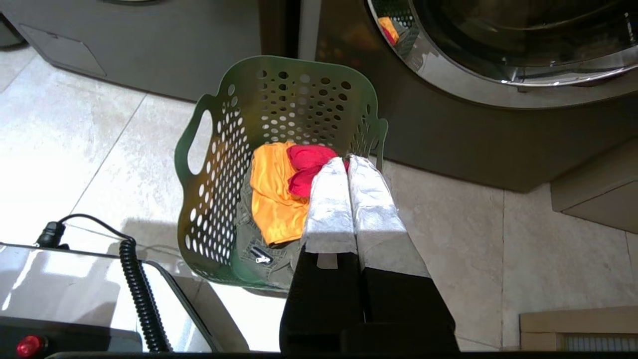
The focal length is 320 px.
Looking at this photo, what's the depth of the grey-green garment at (x=259, y=252) in inches? Roughly is fine. About 25 in.
I wonder if the surface at (x=510, y=32) is further away from the camera than the surface at (x=567, y=112). No.
Which lies at the greater depth: the surface at (x=16, y=273) or the surface at (x=104, y=181)? The surface at (x=104, y=181).
What's the distance to the surface at (x=572, y=251) from the camera position in inches? Roughly is fine. About 31 in.
How far back from the lens is the surface at (x=537, y=151) in inches? Roughly is fine. About 26 in.
Tell me the distance between the grey-green garment at (x=259, y=252) and the surface at (x=537, y=151). (in inches) Roughly is fine. About 24 in.
